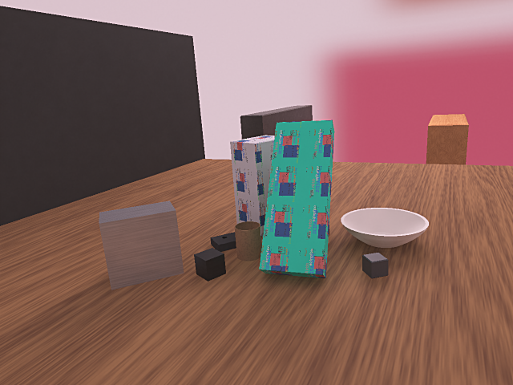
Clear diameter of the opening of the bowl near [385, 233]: 12.2 centimeters
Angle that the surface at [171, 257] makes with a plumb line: 0 degrees
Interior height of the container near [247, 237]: 4.1 centimeters
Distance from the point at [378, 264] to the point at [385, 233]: 15.6 centimeters
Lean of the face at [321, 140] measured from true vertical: 36 degrees
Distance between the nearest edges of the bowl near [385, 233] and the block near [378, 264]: 3.7 centimeters
